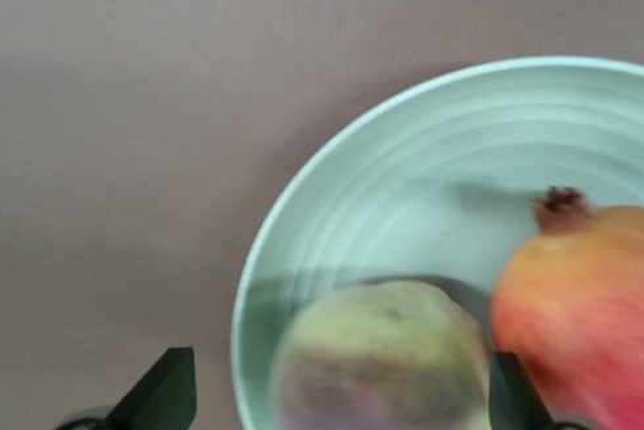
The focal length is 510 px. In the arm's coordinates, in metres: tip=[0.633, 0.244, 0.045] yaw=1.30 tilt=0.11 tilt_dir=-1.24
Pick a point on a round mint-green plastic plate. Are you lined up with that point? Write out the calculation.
Round mint-green plastic plate: at (422, 190)
Spot straight below the gripper: (347, 362)
Gap right in the image: about 0.024 m
Gap up in the image: about 0.049 m
Image right, in the arm's axes = (cos(yaw), sin(yaw)) = (cos(1.30), sin(1.30)) = (0.267, 0.964)
Image up, in the arm's axes = (-sin(yaw), cos(yaw)) = (-0.964, 0.267)
Move = gap right * image right + gap up * image up = 0.024 * (0.267, 0.964) + 0.049 * (-0.964, 0.267) = (-0.041, 0.036) m
New position = tip + move = (0.633, 0.244) + (-0.041, 0.036) = (0.592, 0.280) m
Distance to move = sqrt((-0.041)^2 + 0.036^2) = 0.055 m
Lined up (within 0.02 m)? 0.055 >= 0.02, so no
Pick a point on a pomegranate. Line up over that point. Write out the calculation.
Pomegranate: at (628, 320)
Spot straight below the gripper: (347, 362)
Gap right in the image: about 0.079 m
Gap up in the image: about 0.027 m
Image right, in the arm's axes = (cos(yaw), sin(yaw)) = (cos(1.30), sin(1.30)) = (0.267, 0.964)
Image up, in the arm's axes = (-sin(yaw), cos(yaw)) = (-0.964, 0.267)
Move = gap right * image right + gap up * image up = 0.079 * (0.267, 0.964) + 0.027 * (-0.964, 0.267) = (-0.005, 0.083) m
New position = tip + move = (0.633, 0.244) + (-0.005, 0.083) = (0.628, 0.327) m
Distance to move = sqrt((-0.005)^2 + 0.083^2) = 0.083 m
Lined up already (within 0.02 m)? 0.083 >= 0.02, so no
